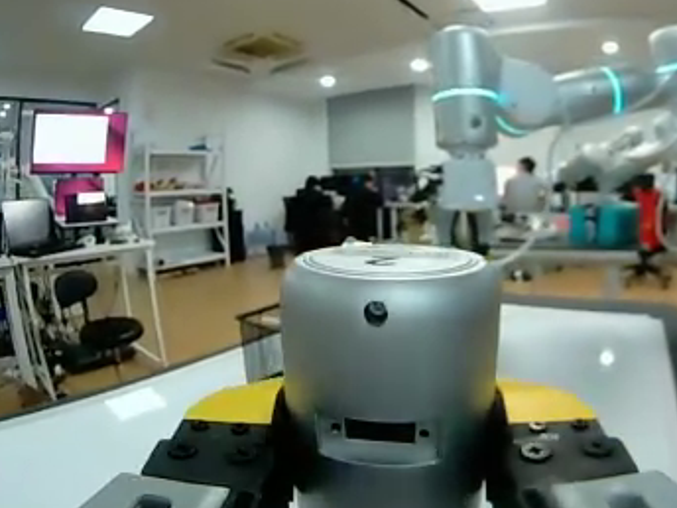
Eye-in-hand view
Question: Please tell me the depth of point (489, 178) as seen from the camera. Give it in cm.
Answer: 56.7

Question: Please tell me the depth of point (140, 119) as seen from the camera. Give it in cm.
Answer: 457.6

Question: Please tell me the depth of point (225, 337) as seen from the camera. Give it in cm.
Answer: 279.6

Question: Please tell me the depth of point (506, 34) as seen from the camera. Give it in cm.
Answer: 353.1

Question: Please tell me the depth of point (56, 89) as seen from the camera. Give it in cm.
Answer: 436.9

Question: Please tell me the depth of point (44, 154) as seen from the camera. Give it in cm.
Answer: 186.4

